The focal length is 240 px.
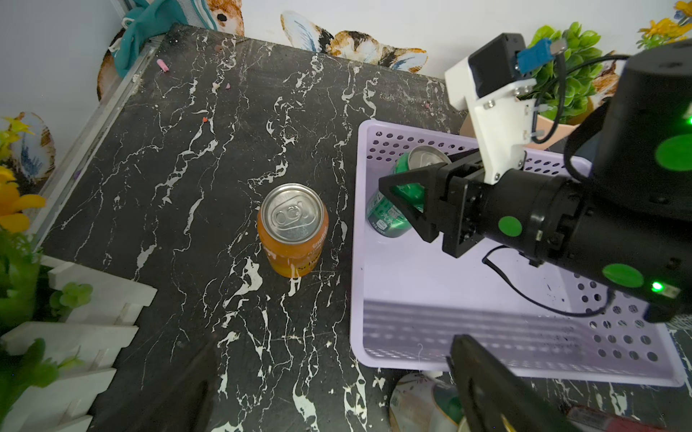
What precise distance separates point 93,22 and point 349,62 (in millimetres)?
419

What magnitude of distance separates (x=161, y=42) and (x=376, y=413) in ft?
1.997

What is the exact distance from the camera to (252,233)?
311 mm

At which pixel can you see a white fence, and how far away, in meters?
(110, 294), 0.215 meters

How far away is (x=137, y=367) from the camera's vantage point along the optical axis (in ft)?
0.790

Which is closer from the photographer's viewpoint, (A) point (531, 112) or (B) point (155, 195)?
(A) point (531, 112)

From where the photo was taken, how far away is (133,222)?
295mm

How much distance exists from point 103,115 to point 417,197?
472 mm

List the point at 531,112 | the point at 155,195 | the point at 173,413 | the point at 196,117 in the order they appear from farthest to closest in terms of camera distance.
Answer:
the point at 196,117
the point at 155,195
the point at 531,112
the point at 173,413

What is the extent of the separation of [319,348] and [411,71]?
52.1 cm

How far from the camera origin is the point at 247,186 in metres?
0.336

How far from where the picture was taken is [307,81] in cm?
43.6

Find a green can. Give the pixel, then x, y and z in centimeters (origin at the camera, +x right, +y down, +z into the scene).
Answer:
(389,219), at (6.1, 1.0, 28.9)

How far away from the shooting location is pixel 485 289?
32.7 centimetres

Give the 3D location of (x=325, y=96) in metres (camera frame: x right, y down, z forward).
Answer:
(-0.022, -0.189, 0.428)

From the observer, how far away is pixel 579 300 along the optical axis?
0.326 m

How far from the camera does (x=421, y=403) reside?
0.666 feet

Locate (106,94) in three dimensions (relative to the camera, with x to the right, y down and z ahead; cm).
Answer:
(-39.2, -18.3, 40.9)

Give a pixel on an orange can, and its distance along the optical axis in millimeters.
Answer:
[293, 229], 202 millimeters

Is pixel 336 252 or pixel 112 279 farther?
pixel 336 252
